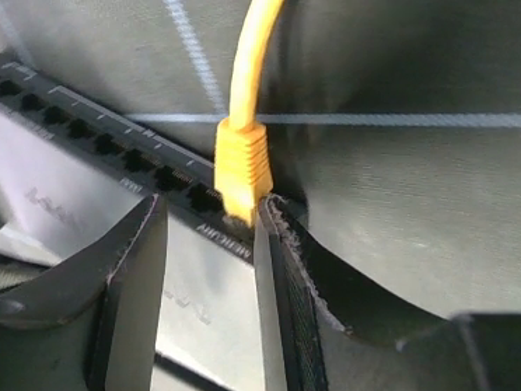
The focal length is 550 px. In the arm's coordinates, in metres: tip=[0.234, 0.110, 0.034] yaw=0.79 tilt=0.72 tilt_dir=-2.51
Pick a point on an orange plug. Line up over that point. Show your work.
Orange plug: pixel (242, 171)
Where the gripper would land: (224, 191)
Gap right in the image ≈ 0.005 m
Gap up in the image ≈ 0.012 m
Image right, in the arm's axes = (cos(yaw), sin(yaw)) = (cos(0.79), sin(0.79)) = (0.704, 0.710)
Image up, in the arm's axes = (-sin(yaw), cos(yaw)) = (-0.710, 0.704)
Move = gap right × image right + gap up × image up = 0.005 × (0.704, 0.710) + 0.012 × (-0.710, 0.704) = (-0.005, 0.012) m
Goal = tip + move = (0.234, 0.110) + (-0.005, 0.012) = (0.229, 0.122) m
Distance to move = √((-0.005)² + 0.012²) = 0.013 m
Lined up before the move (within 0.02 m)? 0.013 < 0.02, so yes
